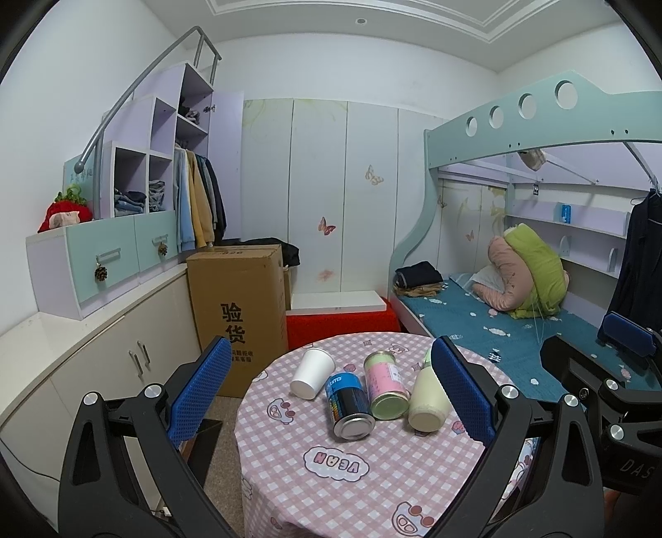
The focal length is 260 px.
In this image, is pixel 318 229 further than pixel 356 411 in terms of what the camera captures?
Yes

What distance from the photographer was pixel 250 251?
47.63 inches

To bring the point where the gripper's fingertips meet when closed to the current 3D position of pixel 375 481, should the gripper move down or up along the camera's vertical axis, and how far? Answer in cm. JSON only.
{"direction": "down", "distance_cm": 26.1}

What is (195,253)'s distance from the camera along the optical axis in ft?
3.891

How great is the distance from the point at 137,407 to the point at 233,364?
1327 millimetres

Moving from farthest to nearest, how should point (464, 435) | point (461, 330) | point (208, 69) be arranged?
point (208, 69), point (461, 330), point (464, 435)

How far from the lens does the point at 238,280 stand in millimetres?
1096

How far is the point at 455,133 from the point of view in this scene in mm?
1295

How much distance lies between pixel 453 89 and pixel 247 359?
2575mm

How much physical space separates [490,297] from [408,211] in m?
0.874

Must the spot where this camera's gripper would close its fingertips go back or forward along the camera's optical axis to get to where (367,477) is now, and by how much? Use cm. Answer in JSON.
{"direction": "forward", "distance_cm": 13.0}

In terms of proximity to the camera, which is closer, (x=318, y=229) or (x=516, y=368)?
(x=516, y=368)

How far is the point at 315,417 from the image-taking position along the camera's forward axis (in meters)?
0.386

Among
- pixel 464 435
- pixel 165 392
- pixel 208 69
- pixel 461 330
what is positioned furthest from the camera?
pixel 208 69

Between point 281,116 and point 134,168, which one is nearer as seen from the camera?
point 134,168

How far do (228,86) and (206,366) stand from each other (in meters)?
2.123

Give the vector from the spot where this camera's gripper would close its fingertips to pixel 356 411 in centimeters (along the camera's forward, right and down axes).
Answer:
(19.7, 3.5, 17.6)

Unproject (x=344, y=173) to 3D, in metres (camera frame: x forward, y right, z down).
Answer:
(1.734, 0.085, -0.663)

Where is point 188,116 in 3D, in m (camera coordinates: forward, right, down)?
(1.218, -0.908, -0.949)

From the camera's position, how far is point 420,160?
1760 mm

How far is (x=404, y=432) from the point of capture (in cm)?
34.2

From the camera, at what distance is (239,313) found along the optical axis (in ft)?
3.743

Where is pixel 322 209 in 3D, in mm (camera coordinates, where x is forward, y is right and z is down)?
(1778, -65, -407)

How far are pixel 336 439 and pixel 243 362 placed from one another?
101.6 cm

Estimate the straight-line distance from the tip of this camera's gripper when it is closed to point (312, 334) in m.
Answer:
1.475

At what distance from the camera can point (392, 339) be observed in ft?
2.117

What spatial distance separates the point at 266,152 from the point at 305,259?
83.2 centimetres
